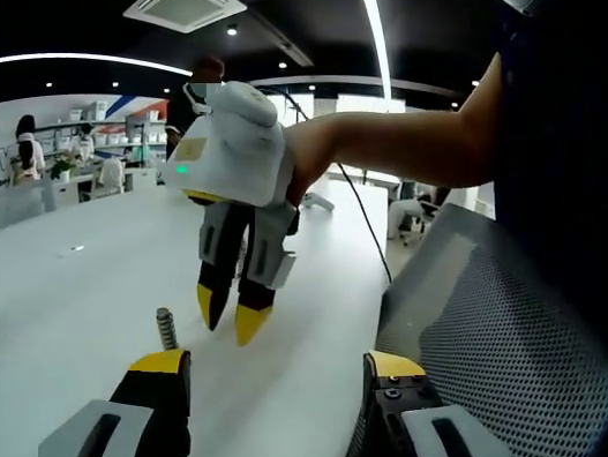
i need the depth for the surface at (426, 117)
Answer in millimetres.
227 mm
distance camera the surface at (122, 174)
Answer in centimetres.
223.0 cm
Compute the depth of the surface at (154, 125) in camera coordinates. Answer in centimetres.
382.8 cm
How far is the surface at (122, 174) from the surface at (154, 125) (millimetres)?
2280 mm
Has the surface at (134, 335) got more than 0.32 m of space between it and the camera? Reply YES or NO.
NO
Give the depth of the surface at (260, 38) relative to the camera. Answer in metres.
3.165 m
